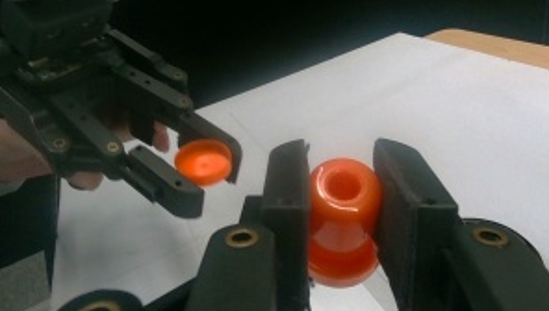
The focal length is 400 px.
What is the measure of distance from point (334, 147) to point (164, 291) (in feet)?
0.629

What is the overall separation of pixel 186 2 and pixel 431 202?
71.5 centimetres

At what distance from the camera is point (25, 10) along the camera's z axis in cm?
17.4

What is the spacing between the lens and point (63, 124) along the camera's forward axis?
0.193 m

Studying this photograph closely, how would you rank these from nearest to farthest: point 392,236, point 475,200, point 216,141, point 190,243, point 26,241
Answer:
point 392,236
point 216,141
point 475,200
point 190,243
point 26,241

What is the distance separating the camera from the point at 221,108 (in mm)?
515

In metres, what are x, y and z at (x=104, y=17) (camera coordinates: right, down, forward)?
(-0.082, -0.068, 0.202)

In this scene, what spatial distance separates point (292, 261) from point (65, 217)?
0.367m

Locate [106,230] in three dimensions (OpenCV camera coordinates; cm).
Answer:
(-14.2, 6.4, 35.3)

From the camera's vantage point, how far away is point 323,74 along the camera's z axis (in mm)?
528

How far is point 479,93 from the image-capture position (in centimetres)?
39.3

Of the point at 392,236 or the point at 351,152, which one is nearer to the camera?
the point at 392,236

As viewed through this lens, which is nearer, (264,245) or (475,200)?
(264,245)

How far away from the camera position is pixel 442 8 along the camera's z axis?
97.2 centimetres

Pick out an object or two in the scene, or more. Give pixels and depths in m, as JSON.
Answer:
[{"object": "orange spool", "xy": [340, 219], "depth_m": 0.090}]

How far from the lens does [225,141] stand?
20.3 cm

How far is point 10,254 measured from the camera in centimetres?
136.0

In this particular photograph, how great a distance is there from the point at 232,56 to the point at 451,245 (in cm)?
75.2
